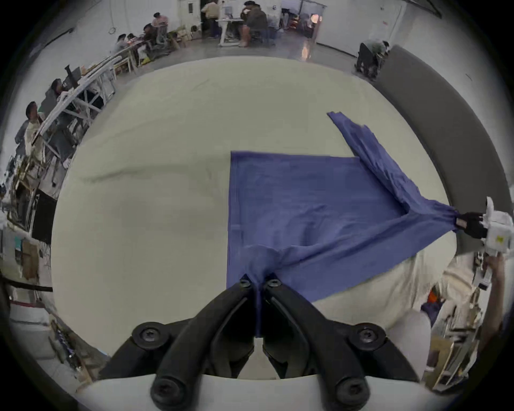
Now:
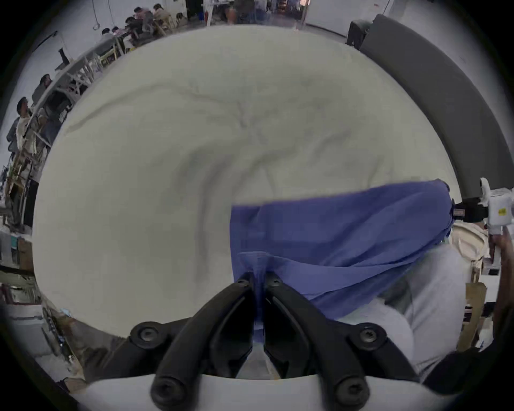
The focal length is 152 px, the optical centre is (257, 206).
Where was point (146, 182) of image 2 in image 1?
[181, 284]
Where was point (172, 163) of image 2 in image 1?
[199, 272]
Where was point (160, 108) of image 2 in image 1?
[178, 204]
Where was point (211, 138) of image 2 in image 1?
[229, 254]
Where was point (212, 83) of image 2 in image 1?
[226, 177]
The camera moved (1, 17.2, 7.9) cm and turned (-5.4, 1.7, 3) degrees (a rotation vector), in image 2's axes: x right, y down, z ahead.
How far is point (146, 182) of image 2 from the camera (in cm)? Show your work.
Match in image 1: (181, 284)
Lens distortion: too large to triangulate
Depth by eye ≈ 18.3 cm
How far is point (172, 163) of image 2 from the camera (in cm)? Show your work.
Match in image 1: (199, 272)
Lens distortion: too large to triangulate
Depth by eye ≈ 19.4 cm
